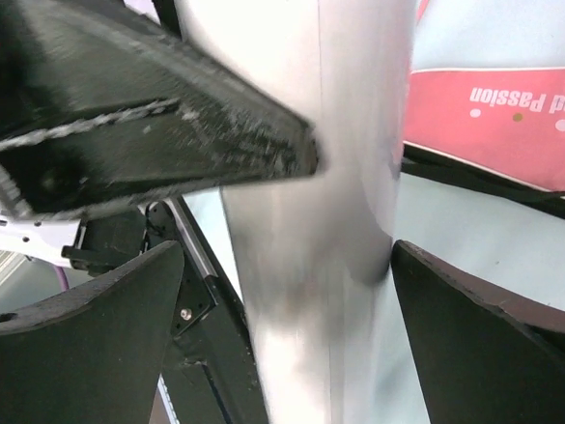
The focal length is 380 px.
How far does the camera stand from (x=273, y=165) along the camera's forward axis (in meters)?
0.090

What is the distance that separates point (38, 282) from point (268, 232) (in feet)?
2.382

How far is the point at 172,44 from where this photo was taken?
0.081m

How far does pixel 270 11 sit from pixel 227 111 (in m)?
0.023

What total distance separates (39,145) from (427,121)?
0.384m

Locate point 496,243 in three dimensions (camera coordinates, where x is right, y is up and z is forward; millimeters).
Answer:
(199, -30, 345)

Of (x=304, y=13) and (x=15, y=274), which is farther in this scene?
(x=15, y=274)

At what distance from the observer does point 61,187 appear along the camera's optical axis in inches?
4.00

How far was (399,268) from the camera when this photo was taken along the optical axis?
14.0cm

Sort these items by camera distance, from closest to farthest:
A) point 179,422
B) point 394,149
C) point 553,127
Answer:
1. point 394,149
2. point 553,127
3. point 179,422

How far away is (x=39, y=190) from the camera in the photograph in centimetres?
10.0

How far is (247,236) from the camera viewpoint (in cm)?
12.3

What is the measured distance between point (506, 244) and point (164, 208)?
0.445 meters

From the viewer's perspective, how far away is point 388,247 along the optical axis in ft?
0.421

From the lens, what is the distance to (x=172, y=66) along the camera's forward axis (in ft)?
0.265

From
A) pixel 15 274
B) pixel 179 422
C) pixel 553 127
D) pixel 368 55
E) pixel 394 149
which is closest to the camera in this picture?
pixel 368 55

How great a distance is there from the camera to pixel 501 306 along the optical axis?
0.082 metres

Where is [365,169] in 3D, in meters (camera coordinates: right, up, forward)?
(0.022, 0.011, 0.101)

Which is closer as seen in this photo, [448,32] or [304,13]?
[304,13]

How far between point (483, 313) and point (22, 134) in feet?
0.379

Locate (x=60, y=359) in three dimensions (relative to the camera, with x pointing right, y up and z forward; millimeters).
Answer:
(-42, -28, 73)

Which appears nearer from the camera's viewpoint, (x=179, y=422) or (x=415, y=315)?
(x=415, y=315)

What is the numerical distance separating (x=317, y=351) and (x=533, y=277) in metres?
0.273
